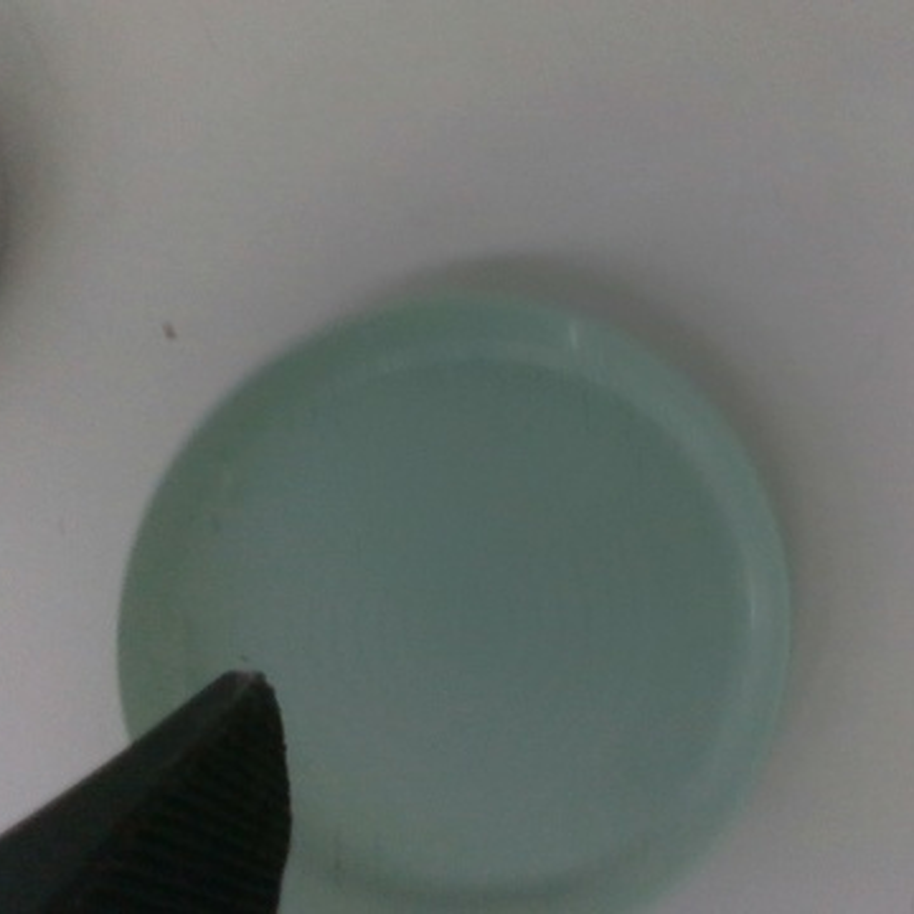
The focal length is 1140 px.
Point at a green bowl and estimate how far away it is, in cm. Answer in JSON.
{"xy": [458, 531], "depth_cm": 32.2}
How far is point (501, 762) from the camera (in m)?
0.306
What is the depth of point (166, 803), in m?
0.090
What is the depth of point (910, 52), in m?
0.344
